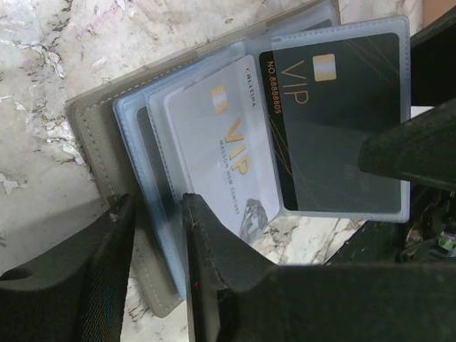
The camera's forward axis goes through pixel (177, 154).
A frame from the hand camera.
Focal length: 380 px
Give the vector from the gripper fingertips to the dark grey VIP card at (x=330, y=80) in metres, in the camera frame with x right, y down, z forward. [0.070, -0.048, 0.007]
